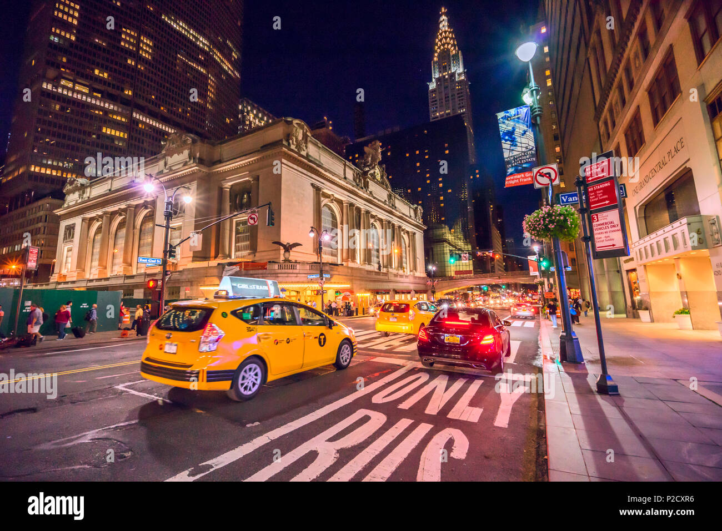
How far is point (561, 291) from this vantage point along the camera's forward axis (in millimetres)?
9172

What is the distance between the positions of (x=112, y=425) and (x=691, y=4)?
21.7 meters

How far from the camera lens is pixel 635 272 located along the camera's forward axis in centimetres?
2194

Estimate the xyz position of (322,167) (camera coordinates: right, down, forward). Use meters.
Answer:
(-5.43, -13.84, 42.56)

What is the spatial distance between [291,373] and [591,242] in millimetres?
7428

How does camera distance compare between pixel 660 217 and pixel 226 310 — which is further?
pixel 660 217

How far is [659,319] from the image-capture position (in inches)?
734

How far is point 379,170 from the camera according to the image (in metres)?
62.5

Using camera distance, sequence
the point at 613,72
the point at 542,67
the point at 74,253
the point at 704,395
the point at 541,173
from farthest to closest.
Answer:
1. the point at 542,67
2. the point at 74,253
3. the point at 613,72
4. the point at 541,173
5. the point at 704,395

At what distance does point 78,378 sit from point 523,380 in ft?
34.8

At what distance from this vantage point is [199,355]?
5027 millimetres

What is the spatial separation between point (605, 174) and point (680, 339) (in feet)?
32.4

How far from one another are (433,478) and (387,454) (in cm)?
68

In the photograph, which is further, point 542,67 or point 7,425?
point 542,67

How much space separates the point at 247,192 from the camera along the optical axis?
136 ft

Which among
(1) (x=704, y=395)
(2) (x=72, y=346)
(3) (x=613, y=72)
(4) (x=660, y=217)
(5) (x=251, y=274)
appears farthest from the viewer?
(5) (x=251, y=274)

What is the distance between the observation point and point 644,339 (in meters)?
12.4

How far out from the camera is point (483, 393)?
20.3 feet

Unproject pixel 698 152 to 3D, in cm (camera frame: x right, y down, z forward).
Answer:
(1339, -449, 1198)

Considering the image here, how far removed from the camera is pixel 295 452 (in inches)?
142

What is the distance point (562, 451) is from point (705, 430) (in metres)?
2.23

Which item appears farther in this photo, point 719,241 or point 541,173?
point 719,241

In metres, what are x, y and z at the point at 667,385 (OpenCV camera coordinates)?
(6.14, 2.40, 6.05)
